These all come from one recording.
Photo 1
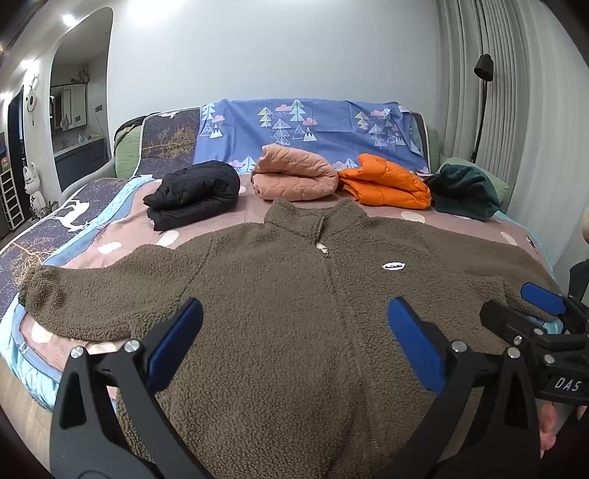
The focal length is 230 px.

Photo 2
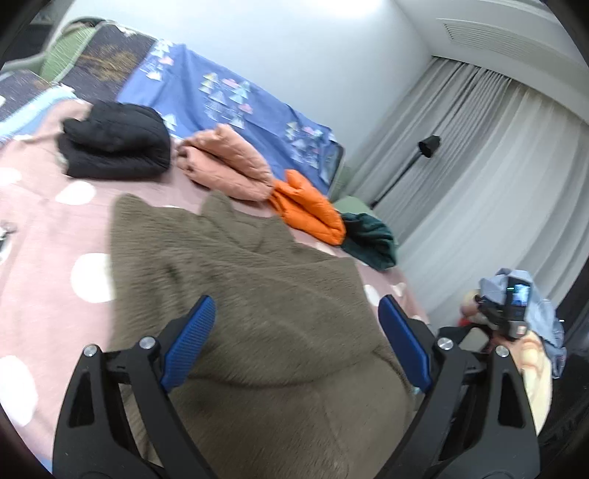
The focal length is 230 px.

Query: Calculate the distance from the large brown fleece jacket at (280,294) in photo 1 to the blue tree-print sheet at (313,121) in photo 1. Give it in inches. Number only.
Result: 48.1
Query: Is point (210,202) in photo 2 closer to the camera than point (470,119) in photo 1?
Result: yep
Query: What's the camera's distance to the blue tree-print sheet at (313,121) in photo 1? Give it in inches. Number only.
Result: 48.6
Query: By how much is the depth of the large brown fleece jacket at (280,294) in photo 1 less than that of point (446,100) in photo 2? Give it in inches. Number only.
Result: 38.7
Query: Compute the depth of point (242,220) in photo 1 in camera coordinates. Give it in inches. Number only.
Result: 20.4
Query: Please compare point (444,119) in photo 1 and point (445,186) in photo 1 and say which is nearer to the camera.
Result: point (445,186) in photo 1
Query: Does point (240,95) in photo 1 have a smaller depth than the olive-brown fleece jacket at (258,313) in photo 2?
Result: nope
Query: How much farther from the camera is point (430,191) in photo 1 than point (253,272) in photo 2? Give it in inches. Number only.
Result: 11.9
